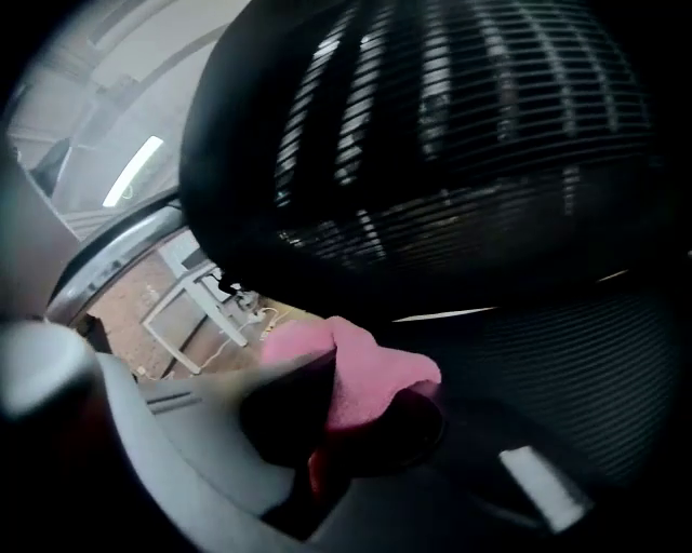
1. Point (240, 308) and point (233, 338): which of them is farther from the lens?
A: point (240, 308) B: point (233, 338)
A
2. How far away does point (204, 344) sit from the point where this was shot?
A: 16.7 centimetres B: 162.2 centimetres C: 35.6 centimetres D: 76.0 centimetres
B
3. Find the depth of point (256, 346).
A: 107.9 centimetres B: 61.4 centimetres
A
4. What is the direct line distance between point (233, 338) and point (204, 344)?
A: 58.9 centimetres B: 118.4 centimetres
B
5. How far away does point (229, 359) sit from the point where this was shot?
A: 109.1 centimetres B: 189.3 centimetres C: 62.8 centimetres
A
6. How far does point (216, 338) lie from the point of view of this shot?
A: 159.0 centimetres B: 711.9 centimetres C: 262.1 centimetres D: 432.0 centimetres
A
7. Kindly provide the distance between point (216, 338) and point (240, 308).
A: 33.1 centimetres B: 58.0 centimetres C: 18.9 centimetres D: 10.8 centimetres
B
